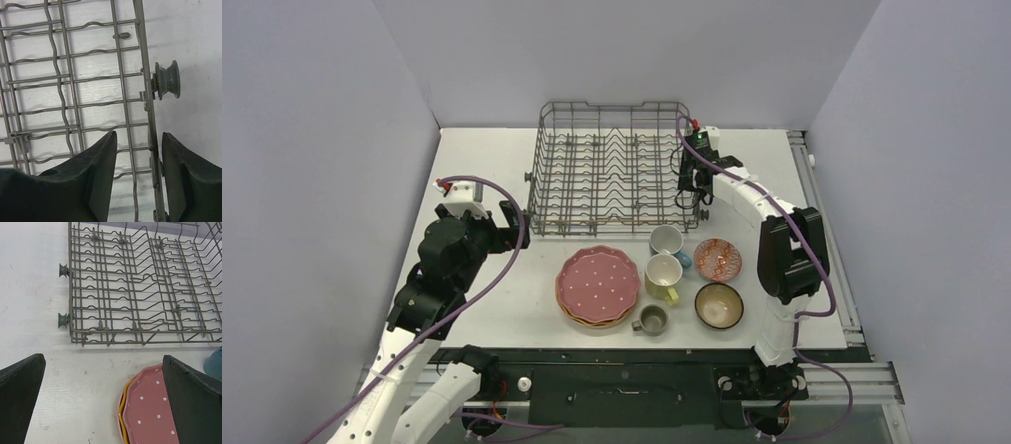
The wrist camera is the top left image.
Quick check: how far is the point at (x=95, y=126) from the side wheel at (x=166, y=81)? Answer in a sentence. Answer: Taking depth into account, the point at (x=95, y=126) and the side wheel at (x=166, y=81) are 0.13 m apart.
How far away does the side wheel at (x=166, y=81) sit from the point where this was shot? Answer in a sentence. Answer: The side wheel at (x=166, y=81) has a depth from the camera of 0.14 m.
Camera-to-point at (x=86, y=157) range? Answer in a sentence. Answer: From the viewpoint of this photo, the point at (x=86, y=157) is 0.10 m away.
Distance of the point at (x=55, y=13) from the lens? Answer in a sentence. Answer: Relative to the camera, the point at (x=55, y=13) sits at a depth of 0.24 m.
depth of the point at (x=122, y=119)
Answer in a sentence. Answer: In camera coordinates, the point at (x=122, y=119) has a depth of 0.24 m.
